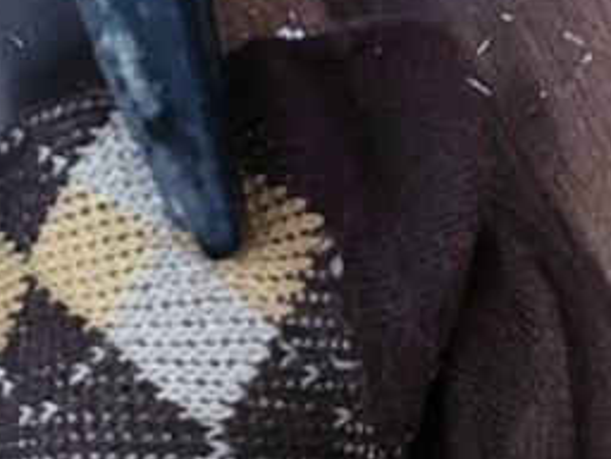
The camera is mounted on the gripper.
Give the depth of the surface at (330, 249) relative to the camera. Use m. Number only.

0.081

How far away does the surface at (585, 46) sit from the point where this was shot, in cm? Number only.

11.8

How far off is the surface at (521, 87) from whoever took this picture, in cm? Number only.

12.0

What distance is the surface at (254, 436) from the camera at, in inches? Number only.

3.0

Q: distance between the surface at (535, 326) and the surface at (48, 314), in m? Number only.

0.061

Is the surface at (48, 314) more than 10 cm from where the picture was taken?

Nope

